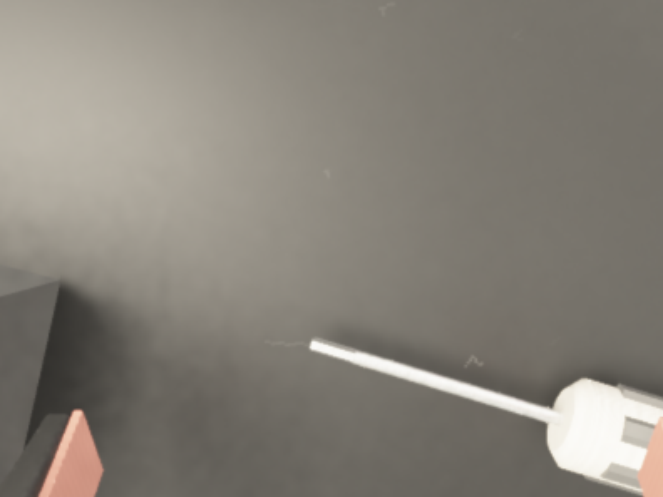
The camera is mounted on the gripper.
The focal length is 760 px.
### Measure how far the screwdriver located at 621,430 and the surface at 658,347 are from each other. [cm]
I'd say 3.0 cm.

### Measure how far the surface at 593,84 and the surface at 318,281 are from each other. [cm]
I'd say 7.8 cm.

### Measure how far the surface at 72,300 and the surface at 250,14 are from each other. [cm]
I'd say 7.7 cm.

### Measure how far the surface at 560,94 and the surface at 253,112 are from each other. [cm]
I'd say 7.0 cm.

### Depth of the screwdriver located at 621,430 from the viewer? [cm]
About 15.8 cm.

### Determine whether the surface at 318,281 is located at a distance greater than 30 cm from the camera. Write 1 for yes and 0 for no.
0

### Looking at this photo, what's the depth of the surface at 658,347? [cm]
I'd say 17.7 cm.

